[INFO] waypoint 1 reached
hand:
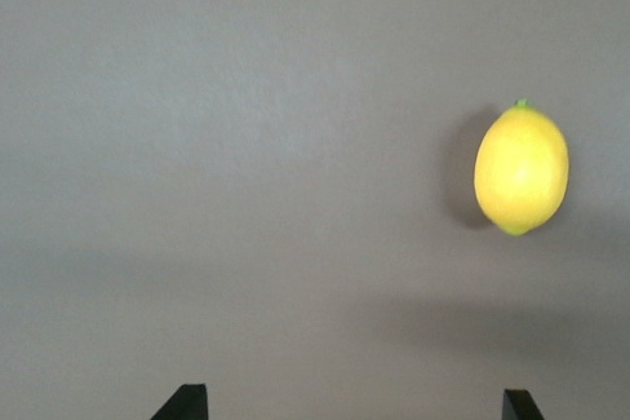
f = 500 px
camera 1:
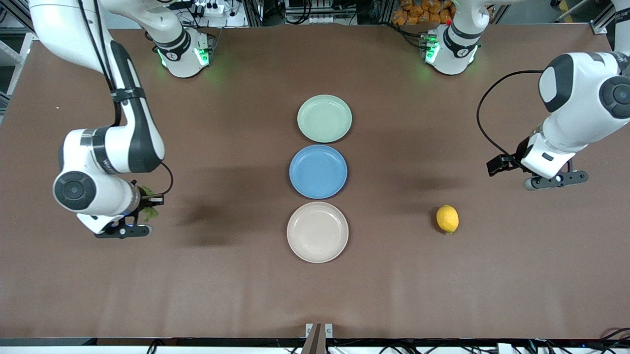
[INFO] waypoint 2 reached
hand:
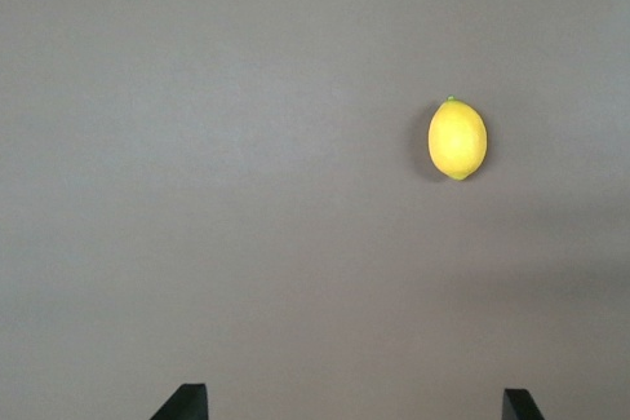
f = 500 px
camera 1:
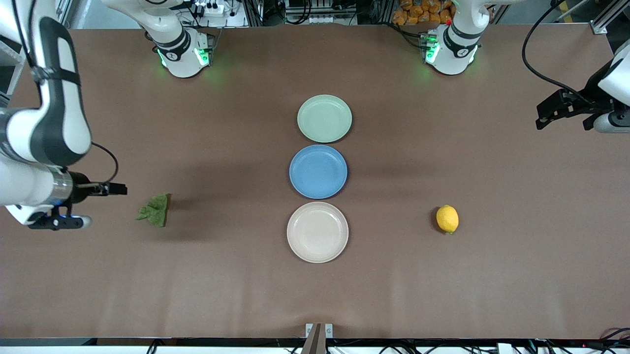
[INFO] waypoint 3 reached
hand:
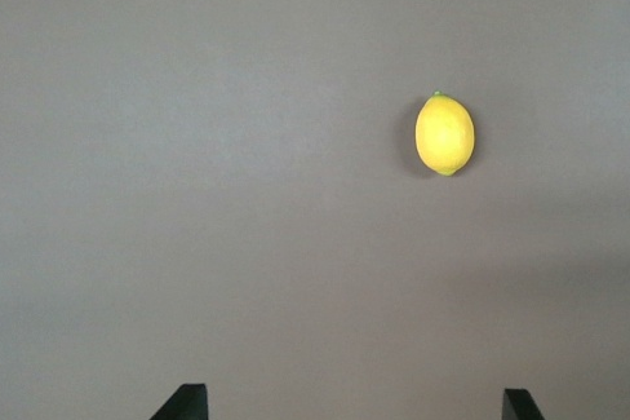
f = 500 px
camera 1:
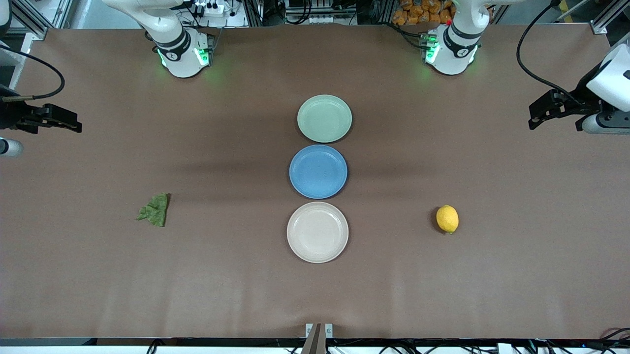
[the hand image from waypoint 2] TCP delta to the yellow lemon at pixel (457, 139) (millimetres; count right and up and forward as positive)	87, 121, 400
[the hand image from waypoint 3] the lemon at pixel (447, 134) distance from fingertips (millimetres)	422
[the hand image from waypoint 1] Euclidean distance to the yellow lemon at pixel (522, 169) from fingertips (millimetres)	225
